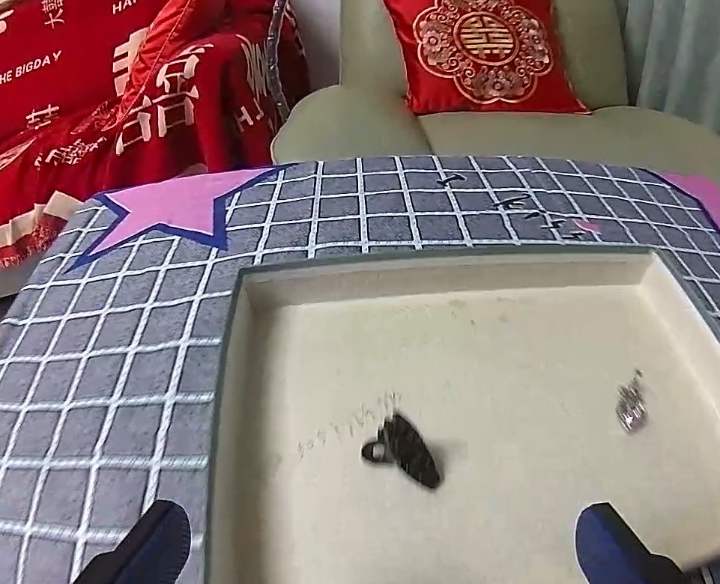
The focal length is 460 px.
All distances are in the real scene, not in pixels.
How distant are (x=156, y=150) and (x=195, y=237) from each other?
53.5cm

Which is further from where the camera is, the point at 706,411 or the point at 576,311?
the point at 576,311

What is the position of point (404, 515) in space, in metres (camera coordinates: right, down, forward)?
(0.020, 0.099, 0.187)

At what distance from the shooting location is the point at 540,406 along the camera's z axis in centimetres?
22.9

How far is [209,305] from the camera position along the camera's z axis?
30.6cm

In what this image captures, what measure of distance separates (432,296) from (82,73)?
146.9 cm

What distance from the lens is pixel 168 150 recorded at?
2.614 ft

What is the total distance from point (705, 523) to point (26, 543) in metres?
0.364

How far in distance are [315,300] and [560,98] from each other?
905mm

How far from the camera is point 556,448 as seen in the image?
0.209 meters

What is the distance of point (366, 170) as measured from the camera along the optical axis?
455 millimetres

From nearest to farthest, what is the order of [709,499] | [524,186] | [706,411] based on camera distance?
1. [709,499]
2. [706,411]
3. [524,186]

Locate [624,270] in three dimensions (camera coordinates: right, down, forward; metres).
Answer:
(0.192, -0.022, 0.299)

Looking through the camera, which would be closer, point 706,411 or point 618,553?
point 618,553

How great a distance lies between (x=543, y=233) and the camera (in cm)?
36.0

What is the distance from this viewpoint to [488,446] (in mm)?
212

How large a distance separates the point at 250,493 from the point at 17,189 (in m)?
1.030

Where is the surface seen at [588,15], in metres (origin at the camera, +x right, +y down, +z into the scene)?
(0.591, -0.785, 0.982)

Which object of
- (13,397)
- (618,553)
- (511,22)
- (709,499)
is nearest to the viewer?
(618,553)

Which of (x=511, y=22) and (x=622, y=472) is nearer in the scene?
(x=622, y=472)

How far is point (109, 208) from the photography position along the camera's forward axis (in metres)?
0.442

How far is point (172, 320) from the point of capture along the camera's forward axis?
298 millimetres

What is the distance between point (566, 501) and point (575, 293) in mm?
159
